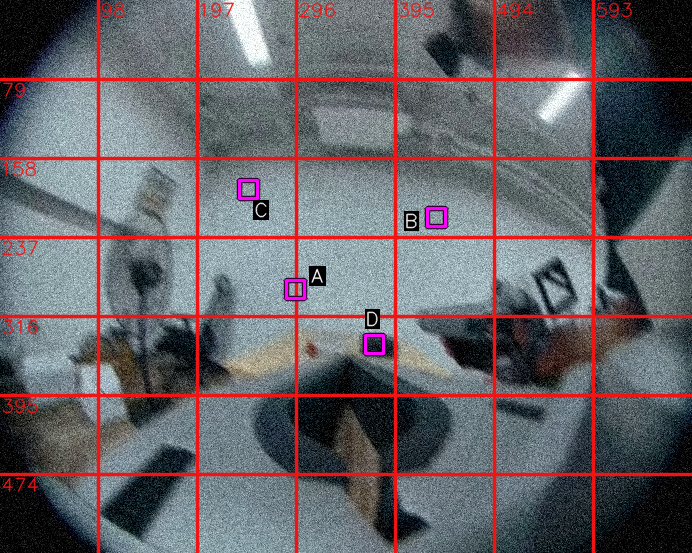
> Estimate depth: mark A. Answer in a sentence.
It's 1.65 m away.
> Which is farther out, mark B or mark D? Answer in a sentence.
Mark B sits farther back.
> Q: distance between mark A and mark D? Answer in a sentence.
I'd say 1.06 m.
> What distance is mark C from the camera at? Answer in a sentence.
It's 1.84 m away.
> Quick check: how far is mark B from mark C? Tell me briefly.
Looks like 2.42 m.
